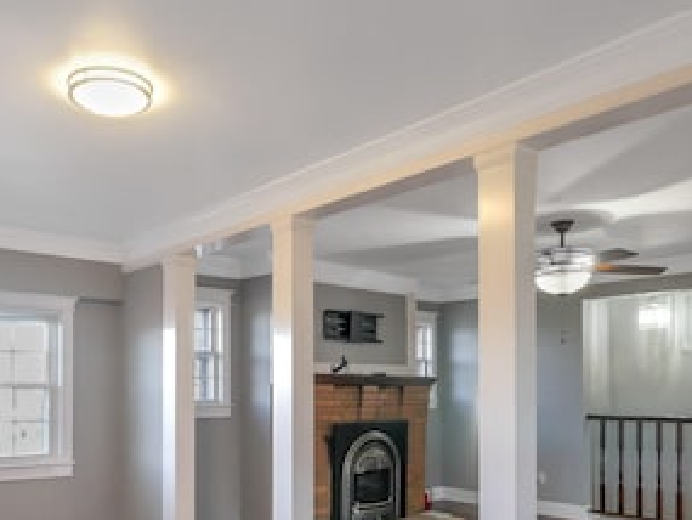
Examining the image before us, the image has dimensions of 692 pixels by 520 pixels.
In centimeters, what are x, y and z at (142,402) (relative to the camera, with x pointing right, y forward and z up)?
(-157, 509, -109)

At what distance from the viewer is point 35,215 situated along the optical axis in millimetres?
4524

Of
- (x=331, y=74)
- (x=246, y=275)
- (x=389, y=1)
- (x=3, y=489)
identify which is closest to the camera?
(x=389, y=1)

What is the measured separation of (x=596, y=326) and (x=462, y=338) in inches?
61.9

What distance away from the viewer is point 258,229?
4.26 meters

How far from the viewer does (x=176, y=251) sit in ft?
15.8

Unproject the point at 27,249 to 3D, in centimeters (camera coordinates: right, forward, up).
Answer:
(-230, 490, 7)

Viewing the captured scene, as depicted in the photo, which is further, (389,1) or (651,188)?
(651,188)

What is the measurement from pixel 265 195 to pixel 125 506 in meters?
2.81

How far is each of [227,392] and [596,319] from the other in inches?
149

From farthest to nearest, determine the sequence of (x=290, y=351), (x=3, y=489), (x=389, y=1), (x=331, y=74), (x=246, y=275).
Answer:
(x=246, y=275) → (x=3, y=489) → (x=290, y=351) → (x=331, y=74) → (x=389, y=1)

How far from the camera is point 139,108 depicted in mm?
2759

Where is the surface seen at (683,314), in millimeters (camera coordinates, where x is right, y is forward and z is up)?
(3066, 6840, -574)

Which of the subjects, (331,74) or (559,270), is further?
(559,270)

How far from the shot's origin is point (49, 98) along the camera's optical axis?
2852mm

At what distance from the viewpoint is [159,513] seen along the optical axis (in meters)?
4.76

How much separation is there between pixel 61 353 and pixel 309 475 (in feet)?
7.79

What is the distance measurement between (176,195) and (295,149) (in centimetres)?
106

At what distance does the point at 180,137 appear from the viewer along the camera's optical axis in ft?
10.9

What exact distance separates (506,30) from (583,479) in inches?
228

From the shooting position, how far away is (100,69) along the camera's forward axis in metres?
2.60

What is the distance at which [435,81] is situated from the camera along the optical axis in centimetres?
287
